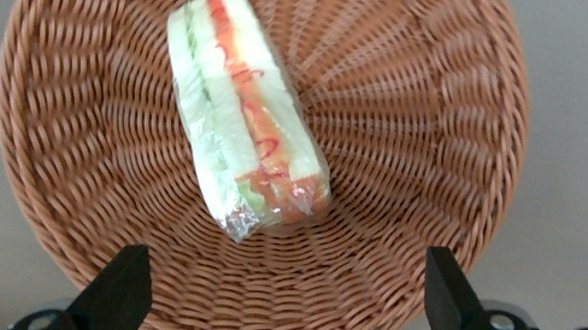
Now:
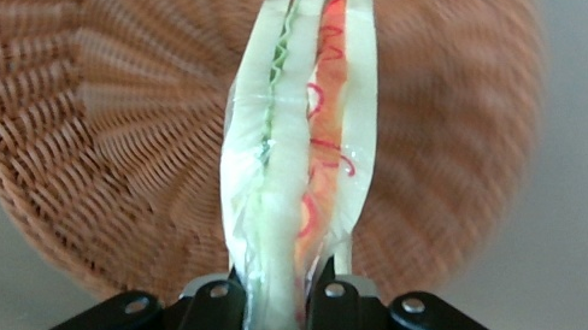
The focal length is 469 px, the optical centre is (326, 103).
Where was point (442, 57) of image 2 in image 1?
[432, 51]
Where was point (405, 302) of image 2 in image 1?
on the gripper
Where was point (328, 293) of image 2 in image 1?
on the gripper
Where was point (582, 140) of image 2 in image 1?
[573, 98]
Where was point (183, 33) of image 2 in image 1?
hidden
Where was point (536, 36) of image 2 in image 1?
[508, 12]
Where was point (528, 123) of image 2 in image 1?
[521, 88]
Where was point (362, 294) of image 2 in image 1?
on the gripper
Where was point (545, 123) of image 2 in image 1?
[537, 90]
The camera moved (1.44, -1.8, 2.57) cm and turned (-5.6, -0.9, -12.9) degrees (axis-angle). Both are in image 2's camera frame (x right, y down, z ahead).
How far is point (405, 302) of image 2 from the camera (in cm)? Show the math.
In image 1: it moves with the camera, so can't triangulate
Depth by eye ≈ 11.0 cm
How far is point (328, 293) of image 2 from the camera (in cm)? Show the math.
In image 1: it moves with the camera, so can't triangulate
Depth by eye ≈ 11.6 cm
